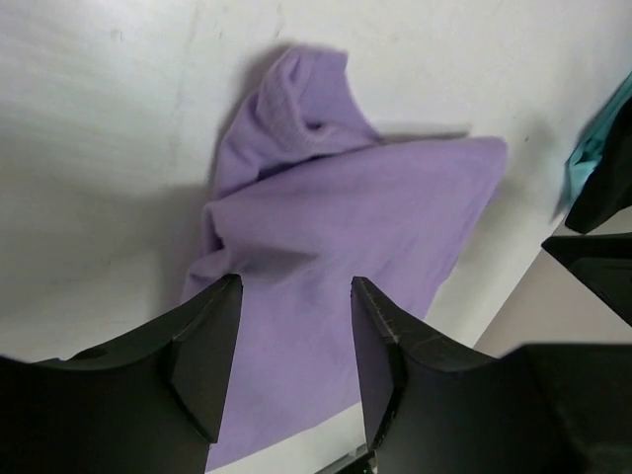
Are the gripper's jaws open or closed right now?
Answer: Open
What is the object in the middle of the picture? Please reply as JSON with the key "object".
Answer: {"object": "purple cloth"}
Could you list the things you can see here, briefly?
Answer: Purple cloth, white table, black gripper fingers, something teal and black
depth from camera for the surface at x=425, y=155
Answer: I'd say 225 mm.
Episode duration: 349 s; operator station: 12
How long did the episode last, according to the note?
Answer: 349 s
From the camera's point of view, how much farther is the purple cloth at pixel x=336, y=227 than the surface at x=262, y=108?
Answer: Roughly 36 mm.
